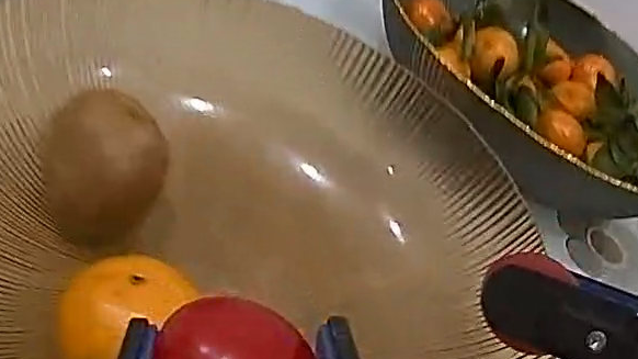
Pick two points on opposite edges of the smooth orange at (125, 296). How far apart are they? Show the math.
Actual size ≈ 4.9 cm
Edges: (60, 356), (162, 262)
Size in pixels = √((162 - 60)² + (356 - 262)²) = 139 px
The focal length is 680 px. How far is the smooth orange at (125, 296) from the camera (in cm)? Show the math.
Distance = focal length · actual size / size in pixels = 680 · 4.9 / 139 = 24.0 cm
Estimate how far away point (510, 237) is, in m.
0.285
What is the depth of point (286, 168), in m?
0.345
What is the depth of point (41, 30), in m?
0.293
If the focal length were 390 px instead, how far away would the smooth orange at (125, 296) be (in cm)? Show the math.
Distance = focal length · actual size / size in pixels = 390 · 4.9 / 139 = 13.7 cm
